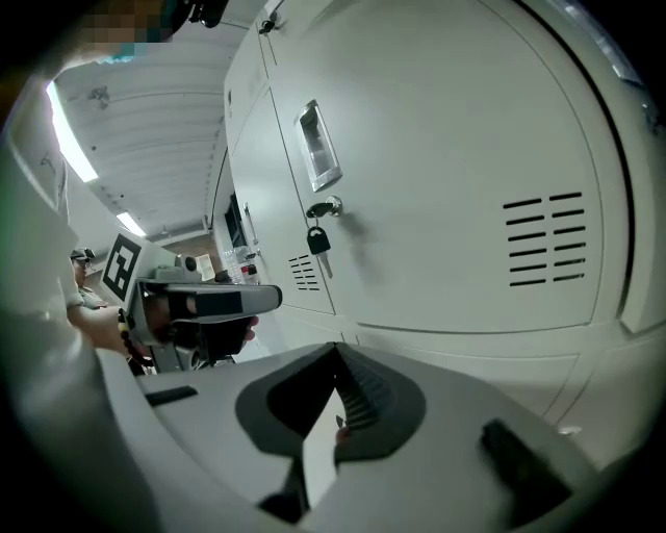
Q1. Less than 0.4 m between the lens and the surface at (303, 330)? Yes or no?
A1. yes

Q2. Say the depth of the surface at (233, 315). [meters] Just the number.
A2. 0.122

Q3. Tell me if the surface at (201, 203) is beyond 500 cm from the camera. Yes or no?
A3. no

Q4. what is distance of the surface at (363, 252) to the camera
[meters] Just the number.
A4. 0.158

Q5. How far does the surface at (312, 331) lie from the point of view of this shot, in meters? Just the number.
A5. 0.307

